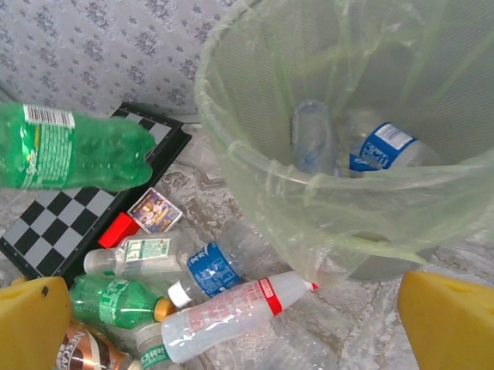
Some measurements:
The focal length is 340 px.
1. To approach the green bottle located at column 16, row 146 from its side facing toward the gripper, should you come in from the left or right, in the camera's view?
right
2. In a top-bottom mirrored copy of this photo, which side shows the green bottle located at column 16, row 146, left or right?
left
